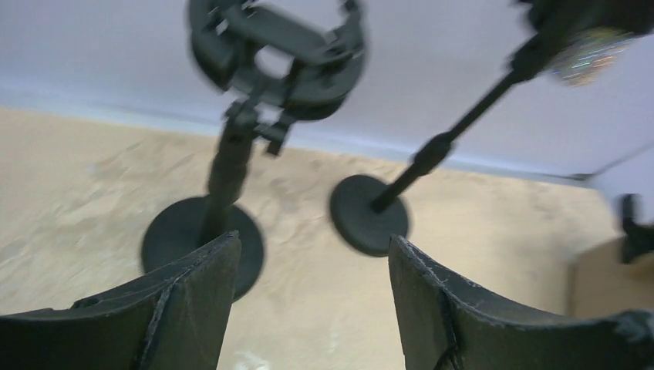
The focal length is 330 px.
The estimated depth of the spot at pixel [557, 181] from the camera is 26 inches.
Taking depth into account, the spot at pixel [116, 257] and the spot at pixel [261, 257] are 5 inches apart.
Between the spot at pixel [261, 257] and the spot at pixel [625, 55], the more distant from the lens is the spot at pixel [625, 55].
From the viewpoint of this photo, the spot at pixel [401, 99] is 17 inches away.
